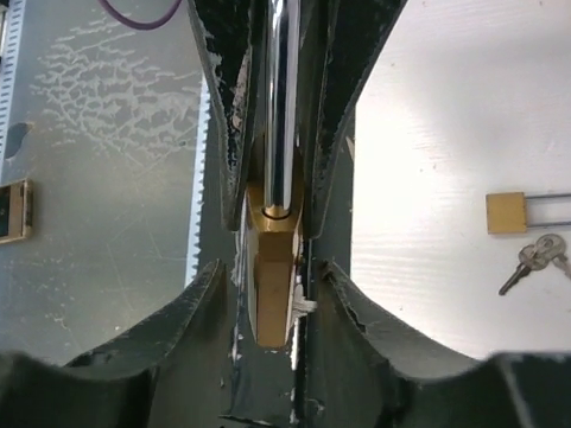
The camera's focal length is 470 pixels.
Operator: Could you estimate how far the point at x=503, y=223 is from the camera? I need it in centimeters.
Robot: I'd estimate 34.0 cm.
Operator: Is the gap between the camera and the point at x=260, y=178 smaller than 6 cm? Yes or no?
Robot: no
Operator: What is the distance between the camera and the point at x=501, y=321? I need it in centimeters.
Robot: That's 34.2 cm.
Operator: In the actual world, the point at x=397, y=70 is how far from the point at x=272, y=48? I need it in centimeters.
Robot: Just about 34.4 cm.
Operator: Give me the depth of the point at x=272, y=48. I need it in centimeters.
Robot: About 9.1 cm from the camera.
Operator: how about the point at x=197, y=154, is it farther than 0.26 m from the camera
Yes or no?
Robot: yes
